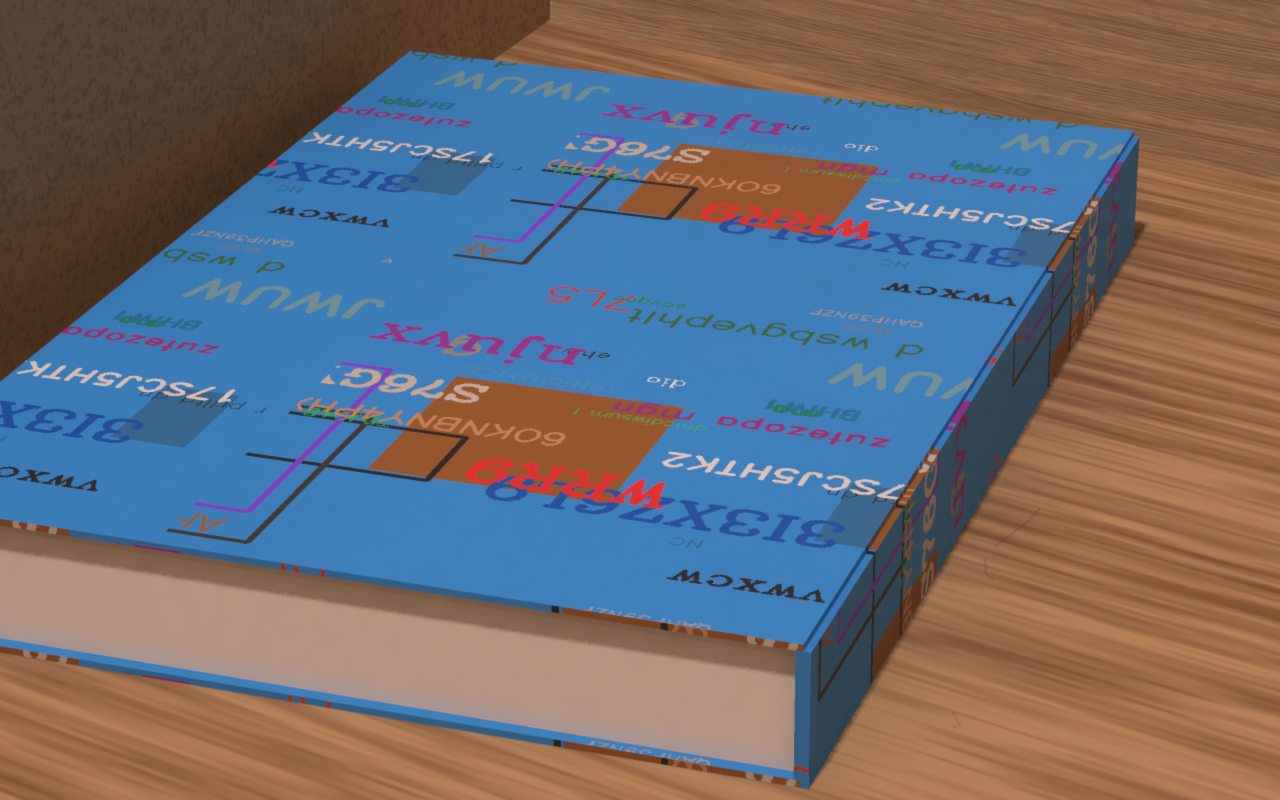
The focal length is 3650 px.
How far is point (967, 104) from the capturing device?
252.8 cm

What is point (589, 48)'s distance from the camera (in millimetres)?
721

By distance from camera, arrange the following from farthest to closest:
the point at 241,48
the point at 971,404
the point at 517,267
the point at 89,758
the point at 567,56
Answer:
1. the point at 567,56
2. the point at 241,48
3. the point at 517,267
4. the point at 971,404
5. the point at 89,758

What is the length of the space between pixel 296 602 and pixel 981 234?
0.490ft

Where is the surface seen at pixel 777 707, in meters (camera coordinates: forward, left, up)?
(0.457, -0.017, -0.038)

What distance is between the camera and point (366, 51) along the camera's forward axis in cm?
66.3

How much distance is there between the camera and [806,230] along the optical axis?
577mm

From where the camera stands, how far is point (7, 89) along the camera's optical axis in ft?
1.812

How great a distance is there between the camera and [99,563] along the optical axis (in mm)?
483

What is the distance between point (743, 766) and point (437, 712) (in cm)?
4.2

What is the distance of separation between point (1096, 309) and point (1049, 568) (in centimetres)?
9.5

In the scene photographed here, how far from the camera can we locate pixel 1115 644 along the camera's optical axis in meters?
0.493

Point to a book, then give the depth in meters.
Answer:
(559, 408), 0.515 meters

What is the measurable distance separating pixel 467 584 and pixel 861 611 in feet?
0.168

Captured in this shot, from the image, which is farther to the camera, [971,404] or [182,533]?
[971,404]

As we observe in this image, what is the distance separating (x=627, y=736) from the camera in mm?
467

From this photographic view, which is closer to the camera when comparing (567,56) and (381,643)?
(381,643)

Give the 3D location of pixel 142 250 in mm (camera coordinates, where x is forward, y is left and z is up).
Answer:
(598, 81, 24)
